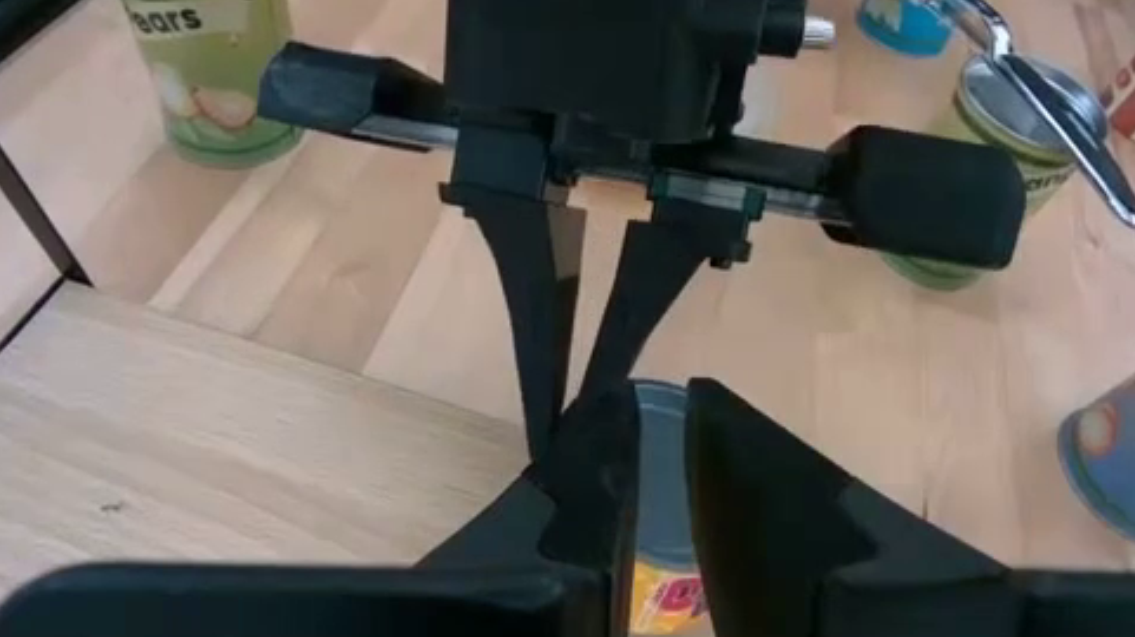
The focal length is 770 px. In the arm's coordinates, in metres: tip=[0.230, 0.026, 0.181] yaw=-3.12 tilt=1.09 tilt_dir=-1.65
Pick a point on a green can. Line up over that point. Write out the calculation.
Green can: pixel (989, 116)
Where the gripper would land: below the image
Offset right in the image ~ 0.181 m
Offset up in the image ~ 0.210 m
Image right, in the arm's axes = (cos(yaw), sin(yaw)) = (cos(-3.12), sin(-3.12)) = (-1.000, -0.022)
Image up, in the arm's axes = (-sin(yaw), cos(yaw)) = (0.022, -1.000)
Move = offset right * image right + offset up * image up = 0.181 * (-1.000, -0.022) + 0.210 * (0.022, -1.000) = (-0.176, -0.214) m
Target = tip + move = (0.230, 0.026) + (-0.176, -0.214) = (0.054, -0.188) m
Distance to move = sqrt((-0.176)**2 + (-0.214)**2) = 0.277 m
Lined up already (within 0.02 m)? 0.277 >= 0.02, so no
